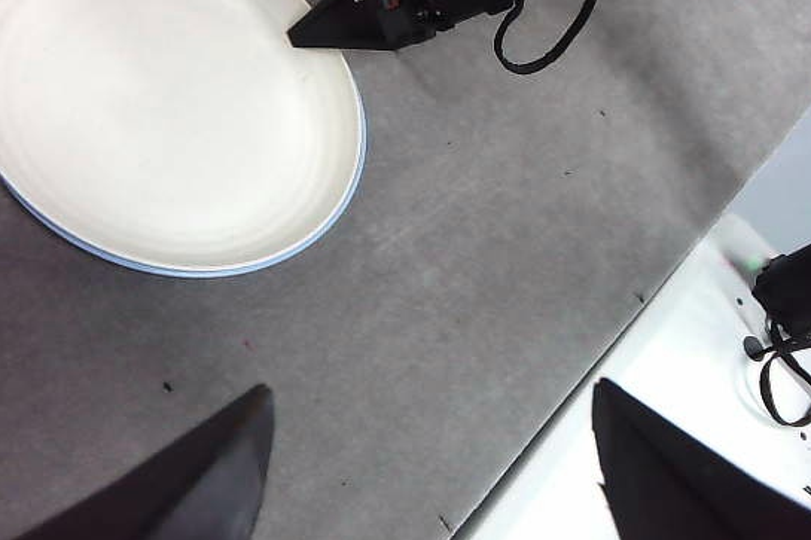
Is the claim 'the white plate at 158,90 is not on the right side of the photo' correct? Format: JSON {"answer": "yes"}
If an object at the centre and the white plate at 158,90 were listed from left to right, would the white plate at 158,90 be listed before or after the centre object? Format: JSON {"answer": "before"}
